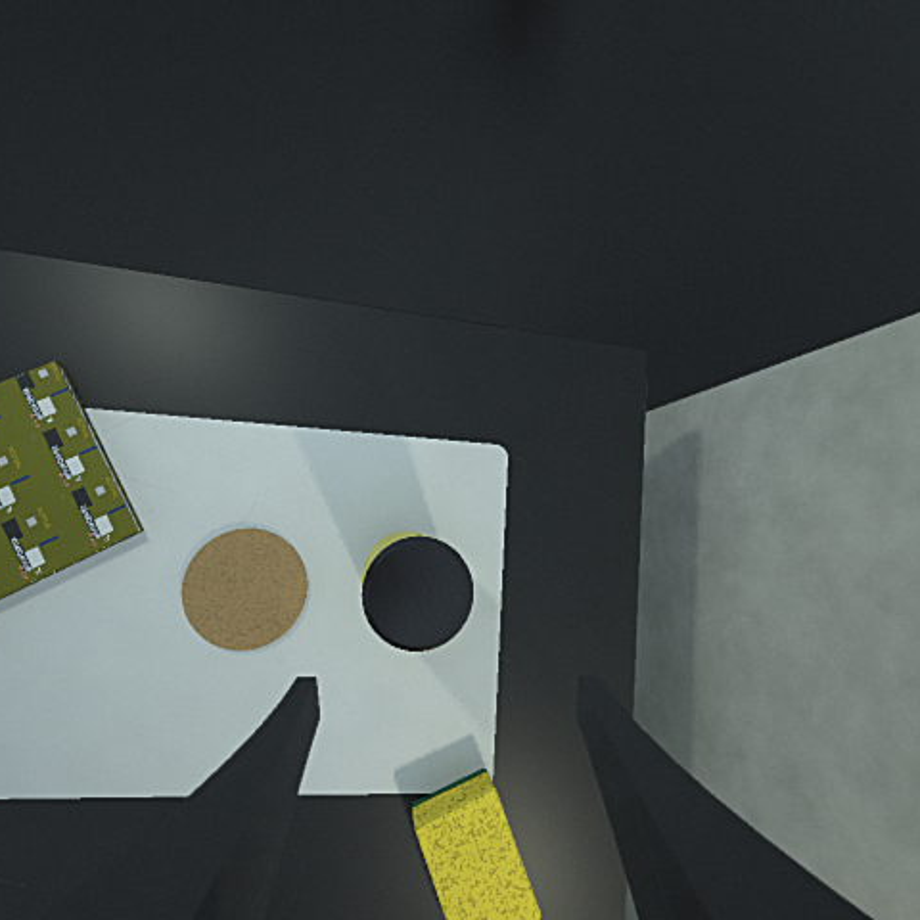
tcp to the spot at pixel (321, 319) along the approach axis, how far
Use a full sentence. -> Ignoring sideways offset, the spot at pixel (321, 319) is ahead of the fingertips along the gripper's axis by 0.350 m.
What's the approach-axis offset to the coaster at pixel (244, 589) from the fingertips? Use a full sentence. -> In the gripper's forward direction, the gap from the tips to the coaster measures 0.254 m.
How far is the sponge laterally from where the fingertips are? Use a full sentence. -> The lateral shift required before the jaws line up with the sponge is 0.023 m right.
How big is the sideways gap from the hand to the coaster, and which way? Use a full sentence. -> With respect to the gripper tips, the lateral displacement of the coaster is 0.164 m left.
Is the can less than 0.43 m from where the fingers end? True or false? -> true
